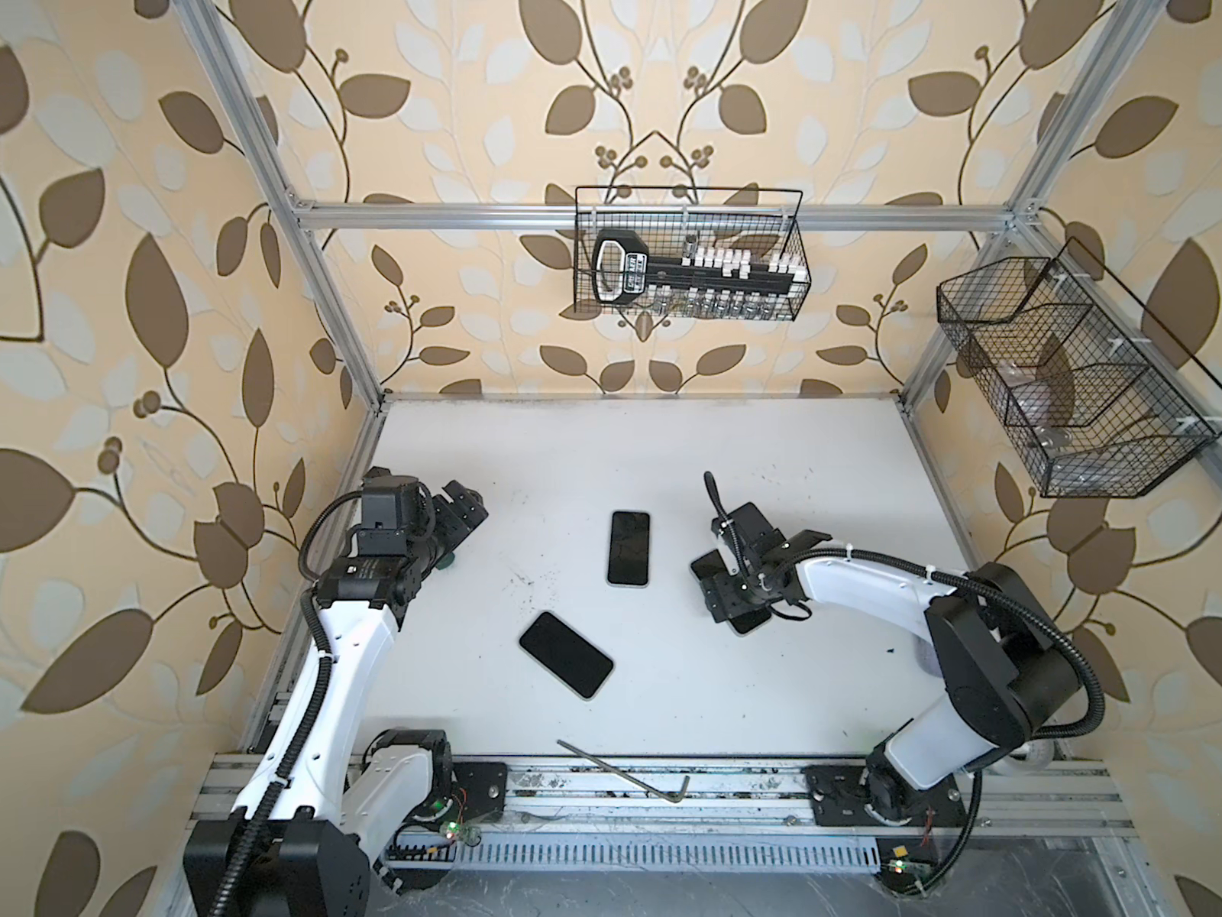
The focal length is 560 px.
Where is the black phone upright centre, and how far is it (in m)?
(628, 545), 0.987 m
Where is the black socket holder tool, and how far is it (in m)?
(709, 282), 0.846 m
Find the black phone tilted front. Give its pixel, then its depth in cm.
(571, 657), 86.9 cm
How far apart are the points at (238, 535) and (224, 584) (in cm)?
7.3
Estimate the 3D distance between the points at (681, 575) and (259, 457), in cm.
69.9
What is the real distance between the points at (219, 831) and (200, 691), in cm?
47.1
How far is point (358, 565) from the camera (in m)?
0.55
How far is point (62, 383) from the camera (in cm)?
56.5
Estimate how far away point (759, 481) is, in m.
1.09
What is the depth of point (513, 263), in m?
1.02
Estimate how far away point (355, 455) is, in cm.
119.6
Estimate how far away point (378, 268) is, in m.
1.03
